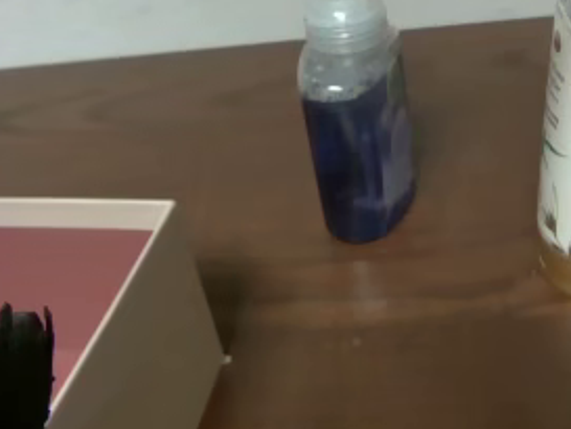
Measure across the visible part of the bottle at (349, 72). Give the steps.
Real span: about 5.4 cm
Edges: (298, 80), (401, 66)
Span in the image = sqrt((401 - 298)^2 + (80 - 66)^2) = 104 px
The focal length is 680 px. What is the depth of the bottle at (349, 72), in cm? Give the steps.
Depth = focal length * real span / span in the image = 680 * 5.4 / 104 = 35.3 cm
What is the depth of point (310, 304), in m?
0.34
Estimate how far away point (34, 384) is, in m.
0.09
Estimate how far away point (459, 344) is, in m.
0.31
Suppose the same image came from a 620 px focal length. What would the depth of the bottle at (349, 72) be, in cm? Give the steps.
Depth = focal length * real span / span in the image = 620 * 5.4 / 104 = 32.2 cm
